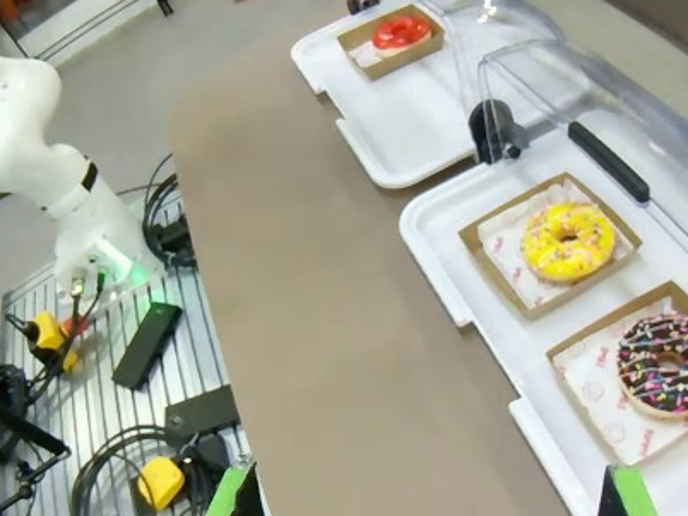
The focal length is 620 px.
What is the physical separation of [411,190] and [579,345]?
29.8 cm

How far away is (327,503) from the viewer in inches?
21.19

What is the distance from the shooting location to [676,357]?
1.510 feet

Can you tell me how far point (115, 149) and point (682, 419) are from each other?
282.5 centimetres

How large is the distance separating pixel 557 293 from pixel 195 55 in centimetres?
299.1

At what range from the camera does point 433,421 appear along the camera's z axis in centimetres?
55.2

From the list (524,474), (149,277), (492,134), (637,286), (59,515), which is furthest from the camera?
(149,277)

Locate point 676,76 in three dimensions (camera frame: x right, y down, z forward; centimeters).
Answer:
(117.8, -68.5, 195.5)

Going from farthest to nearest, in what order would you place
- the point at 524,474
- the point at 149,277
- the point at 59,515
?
the point at 149,277 → the point at 59,515 → the point at 524,474

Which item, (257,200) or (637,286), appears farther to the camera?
(257,200)

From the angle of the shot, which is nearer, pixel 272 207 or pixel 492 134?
pixel 492 134

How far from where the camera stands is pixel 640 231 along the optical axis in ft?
1.928

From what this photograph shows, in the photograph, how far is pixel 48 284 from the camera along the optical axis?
1.159 m

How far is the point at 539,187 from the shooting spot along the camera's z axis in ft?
2.103

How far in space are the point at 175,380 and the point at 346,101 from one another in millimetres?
481

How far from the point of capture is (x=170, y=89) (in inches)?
118.18

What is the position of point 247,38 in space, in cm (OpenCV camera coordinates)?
(-51.3, -113.6, 306.4)

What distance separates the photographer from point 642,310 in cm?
52.1

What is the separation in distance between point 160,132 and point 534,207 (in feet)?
7.924

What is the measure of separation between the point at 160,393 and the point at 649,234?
698 millimetres

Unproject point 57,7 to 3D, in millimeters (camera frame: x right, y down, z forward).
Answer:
(-2015, -1758, 3786)

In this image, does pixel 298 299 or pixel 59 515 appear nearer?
pixel 298 299

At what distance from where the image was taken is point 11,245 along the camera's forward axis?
9.157ft
